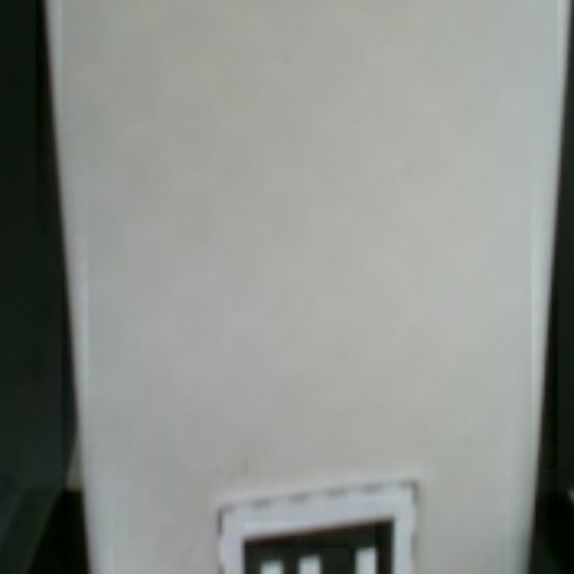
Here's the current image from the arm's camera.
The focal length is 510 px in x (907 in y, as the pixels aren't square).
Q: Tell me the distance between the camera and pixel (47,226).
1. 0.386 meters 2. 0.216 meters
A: 2.
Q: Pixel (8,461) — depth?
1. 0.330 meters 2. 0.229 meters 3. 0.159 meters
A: 2.
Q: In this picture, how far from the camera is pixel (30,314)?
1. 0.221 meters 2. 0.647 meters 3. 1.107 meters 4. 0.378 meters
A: 1.
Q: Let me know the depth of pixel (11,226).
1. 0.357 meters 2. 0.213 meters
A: 2.
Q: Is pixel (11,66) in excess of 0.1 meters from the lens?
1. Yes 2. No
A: 1.
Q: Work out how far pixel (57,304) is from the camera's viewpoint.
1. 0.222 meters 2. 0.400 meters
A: 1.
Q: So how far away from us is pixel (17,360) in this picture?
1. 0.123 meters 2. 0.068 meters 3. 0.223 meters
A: 3.
